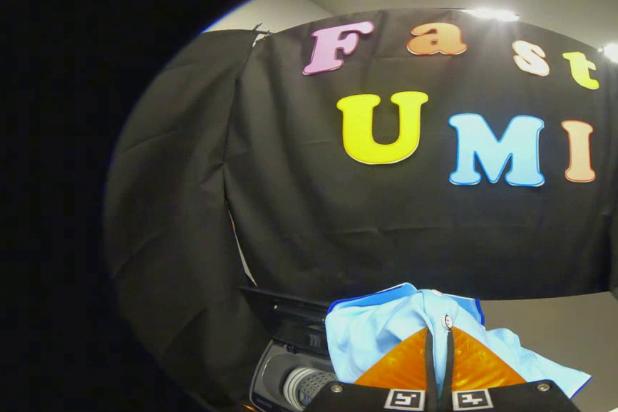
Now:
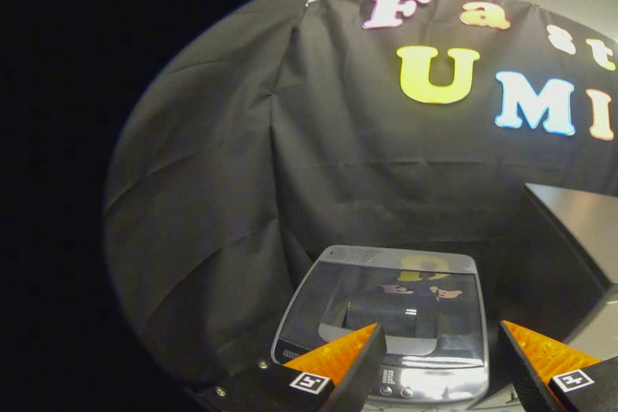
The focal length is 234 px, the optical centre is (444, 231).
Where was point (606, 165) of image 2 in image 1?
[586, 212]
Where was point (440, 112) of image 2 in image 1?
[389, 174]
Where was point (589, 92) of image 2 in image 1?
[565, 124]
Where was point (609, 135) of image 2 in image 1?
[590, 175]
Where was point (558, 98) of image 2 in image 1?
[524, 141]
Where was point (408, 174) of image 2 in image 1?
[361, 243]
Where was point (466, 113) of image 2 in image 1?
[417, 172]
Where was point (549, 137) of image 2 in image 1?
[513, 191]
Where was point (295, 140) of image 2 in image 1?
[252, 212]
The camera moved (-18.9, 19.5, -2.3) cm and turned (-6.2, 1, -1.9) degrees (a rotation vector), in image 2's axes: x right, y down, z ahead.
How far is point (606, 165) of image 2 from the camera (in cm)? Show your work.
Match in image 1: (586, 212)
Lens distortion: too large to triangulate
Estimated depth ≈ 90.2 cm
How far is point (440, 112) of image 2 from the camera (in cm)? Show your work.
Match in image 1: (389, 174)
Lens distortion: too large to triangulate
Estimated depth ≈ 76.9 cm
